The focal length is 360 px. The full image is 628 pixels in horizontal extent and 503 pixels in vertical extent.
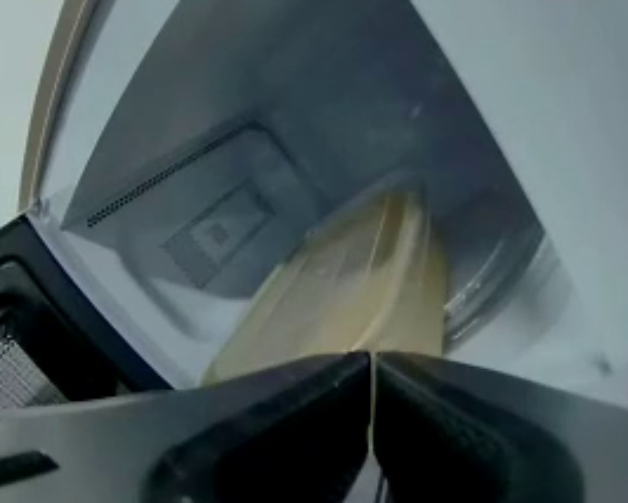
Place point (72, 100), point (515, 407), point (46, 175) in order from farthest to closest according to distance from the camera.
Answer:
1. point (46, 175)
2. point (72, 100)
3. point (515, 407)

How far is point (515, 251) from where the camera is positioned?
0.170m

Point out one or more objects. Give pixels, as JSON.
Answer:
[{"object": "container", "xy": [350, 284]}]

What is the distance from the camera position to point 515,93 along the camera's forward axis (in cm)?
6.2

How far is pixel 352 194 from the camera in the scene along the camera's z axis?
43.7 cm

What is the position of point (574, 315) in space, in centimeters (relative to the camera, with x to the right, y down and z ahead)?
(10.3, 3.0, 12.3)

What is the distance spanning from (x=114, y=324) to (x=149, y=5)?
243 millimetres

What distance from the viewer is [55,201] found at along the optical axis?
8.66 inches

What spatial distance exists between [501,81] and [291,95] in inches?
14.49

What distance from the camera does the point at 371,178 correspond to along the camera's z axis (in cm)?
41.3

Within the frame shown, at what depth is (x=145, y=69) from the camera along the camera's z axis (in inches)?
4.38

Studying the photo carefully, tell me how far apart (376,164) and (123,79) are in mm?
318

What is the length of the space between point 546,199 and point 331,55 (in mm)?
333

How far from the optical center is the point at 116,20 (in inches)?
3.95

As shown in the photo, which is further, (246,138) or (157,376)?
(246,138)

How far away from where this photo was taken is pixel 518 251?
0.169m

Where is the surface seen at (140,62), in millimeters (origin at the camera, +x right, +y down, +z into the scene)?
(-61, -61, 107)

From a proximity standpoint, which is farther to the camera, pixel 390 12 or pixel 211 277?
pixel 211 277
